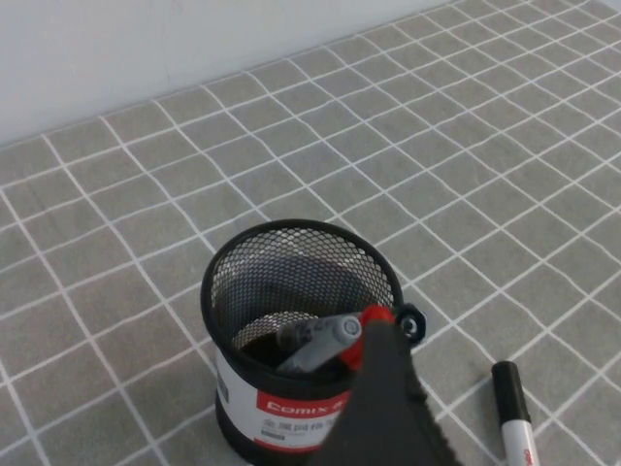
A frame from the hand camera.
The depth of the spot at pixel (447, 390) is 13.6 in.
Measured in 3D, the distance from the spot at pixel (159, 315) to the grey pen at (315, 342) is 6.6 in.
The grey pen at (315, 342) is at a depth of 8.9 in.
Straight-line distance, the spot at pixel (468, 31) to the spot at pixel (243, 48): 10.2 in.
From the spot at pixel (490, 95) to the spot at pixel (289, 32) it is 7.9 in.
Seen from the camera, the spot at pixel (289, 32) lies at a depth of 22.4 in.
